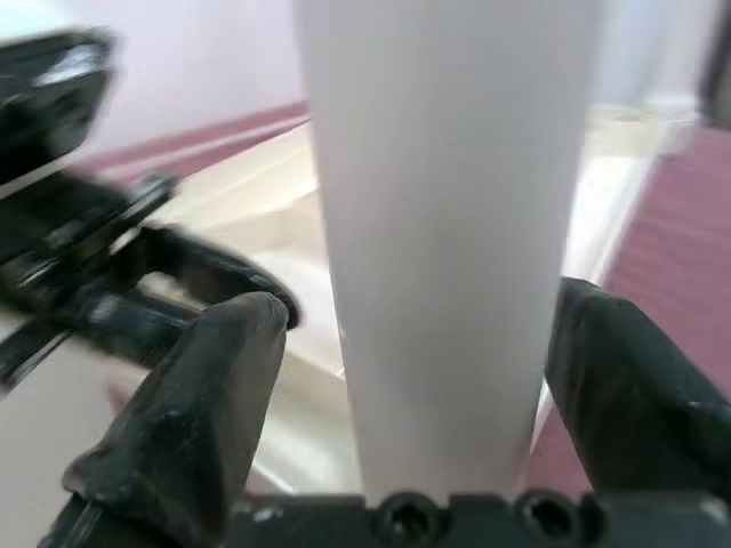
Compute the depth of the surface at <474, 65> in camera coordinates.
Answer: 0.065 m
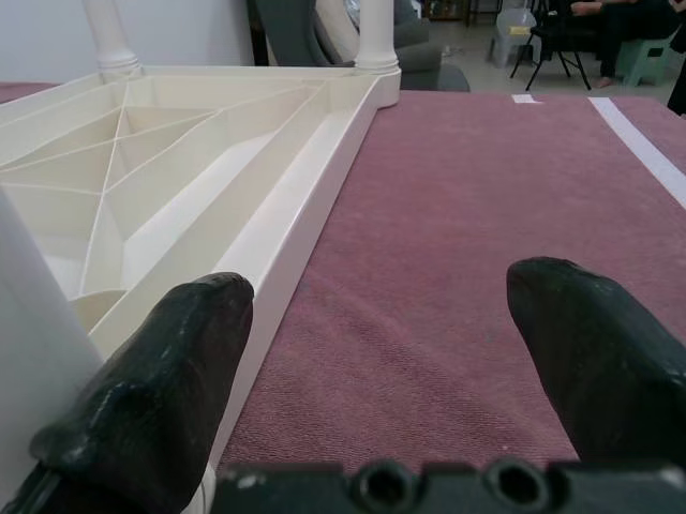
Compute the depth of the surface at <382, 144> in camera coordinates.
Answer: 0.410 m
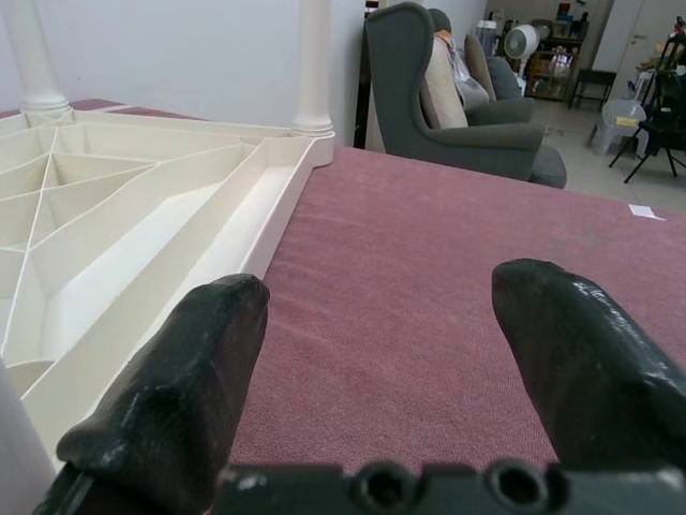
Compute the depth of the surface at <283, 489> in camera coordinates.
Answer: 0.049 m
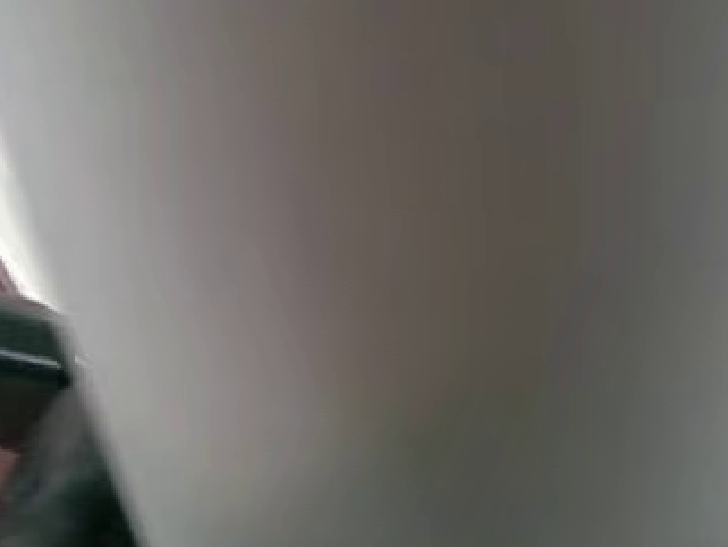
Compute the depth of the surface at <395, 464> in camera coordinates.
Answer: 0.063 m
